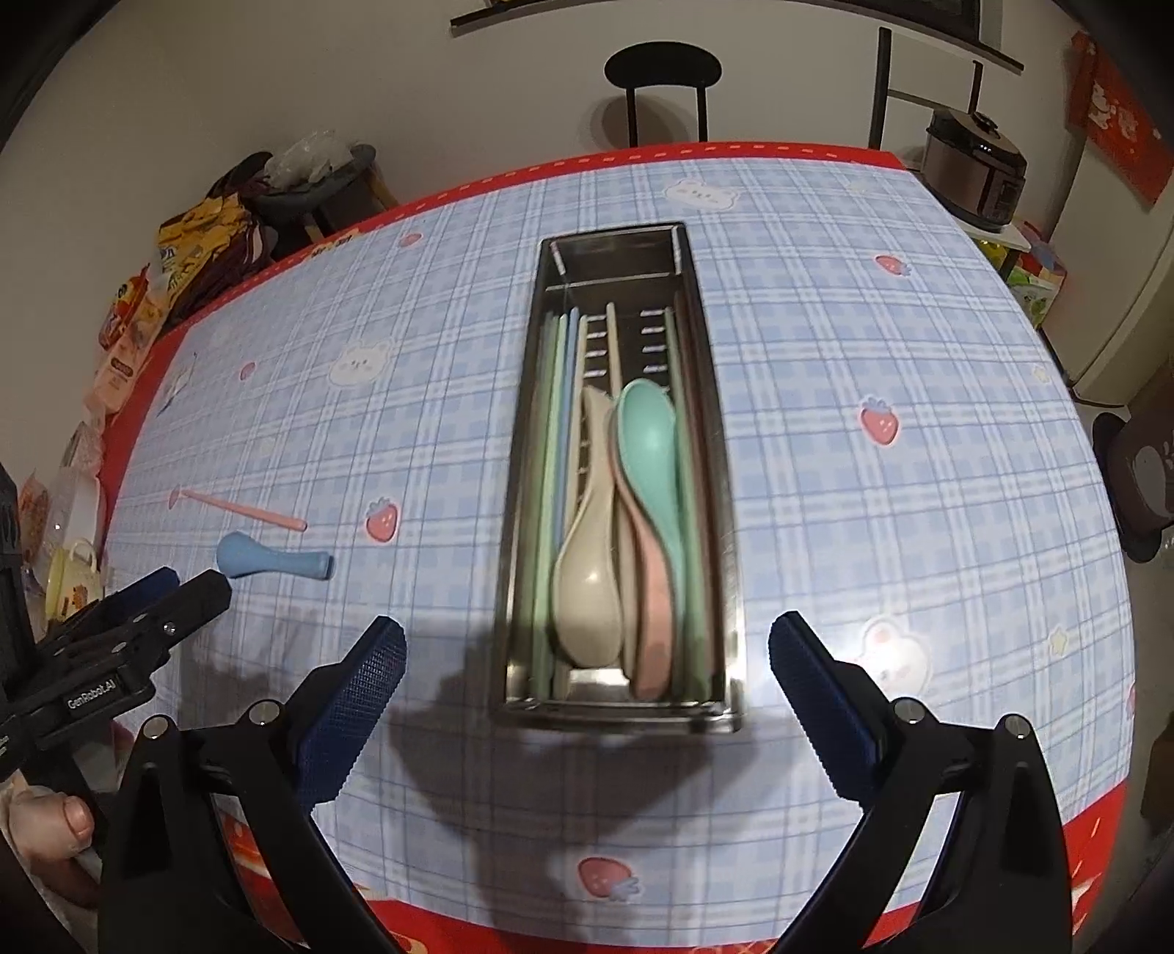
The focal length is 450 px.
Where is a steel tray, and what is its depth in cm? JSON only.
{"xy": [723, 514], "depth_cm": 17.4}
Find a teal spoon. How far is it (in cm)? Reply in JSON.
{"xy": [646, 439], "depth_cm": 21.3}
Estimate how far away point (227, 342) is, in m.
0.427
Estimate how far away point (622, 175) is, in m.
0.365
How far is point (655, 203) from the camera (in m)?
0.333
